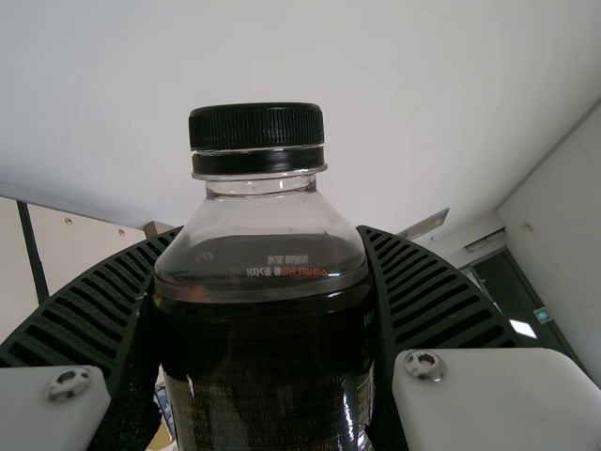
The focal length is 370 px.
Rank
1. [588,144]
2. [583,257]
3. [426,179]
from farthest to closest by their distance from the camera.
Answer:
[583,257], [588,144], [426,179]

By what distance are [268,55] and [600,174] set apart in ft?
6.077

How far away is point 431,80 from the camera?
2.505 ft

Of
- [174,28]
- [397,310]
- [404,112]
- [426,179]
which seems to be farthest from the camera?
[426,179]

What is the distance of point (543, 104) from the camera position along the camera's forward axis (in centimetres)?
105.4

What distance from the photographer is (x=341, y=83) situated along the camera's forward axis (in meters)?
0.670

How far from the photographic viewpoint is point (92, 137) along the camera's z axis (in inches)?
23.40

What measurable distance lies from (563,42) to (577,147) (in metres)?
1.140

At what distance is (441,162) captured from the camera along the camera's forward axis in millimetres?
1165

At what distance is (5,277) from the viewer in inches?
20.46

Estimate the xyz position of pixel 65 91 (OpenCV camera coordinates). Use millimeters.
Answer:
(-326, -177, 501)

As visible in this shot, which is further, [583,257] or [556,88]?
[583,257]

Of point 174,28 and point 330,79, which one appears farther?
point 330,79

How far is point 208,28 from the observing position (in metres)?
0.491

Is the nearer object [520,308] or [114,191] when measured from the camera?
[114,191]

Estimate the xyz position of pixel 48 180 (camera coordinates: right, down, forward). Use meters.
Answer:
(-0.444, -0.068, 0.638)

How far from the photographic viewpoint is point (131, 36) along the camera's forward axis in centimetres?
46.2

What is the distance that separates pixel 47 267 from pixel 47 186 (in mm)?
156

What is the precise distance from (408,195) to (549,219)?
1.498 metres

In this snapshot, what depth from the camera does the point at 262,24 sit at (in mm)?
514

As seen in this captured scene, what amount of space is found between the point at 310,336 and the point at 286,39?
55.4cm

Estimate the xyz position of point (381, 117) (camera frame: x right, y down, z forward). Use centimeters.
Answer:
(18.1, -22.7, 81.6)

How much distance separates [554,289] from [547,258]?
15.37 inches
